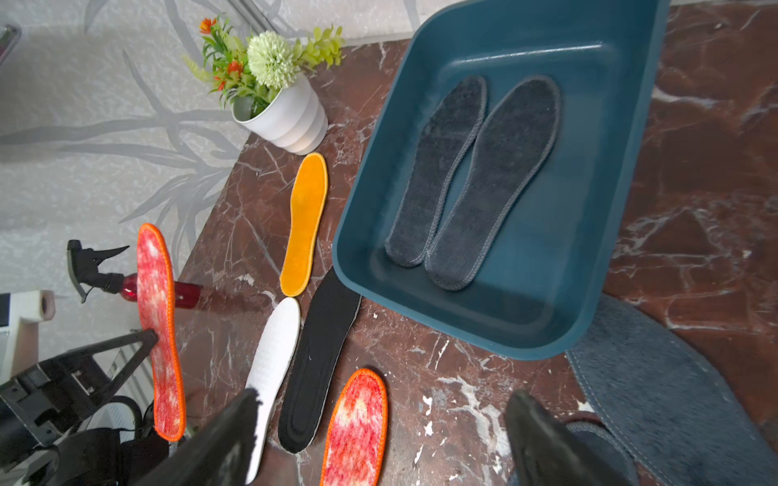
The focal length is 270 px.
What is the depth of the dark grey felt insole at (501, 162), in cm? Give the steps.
True size ≈ 25.3 cm
Endpoints: (431, 278), (551, 80)
Apparent size = √((551 − 431)² + (278 − 80)²) = 232 px
Depth = focal length × true size / apparent size = 270 × 25.3 / 232 = 29.4 cm
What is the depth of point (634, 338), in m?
0.223
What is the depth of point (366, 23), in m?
0.527
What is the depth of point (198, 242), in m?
0.596
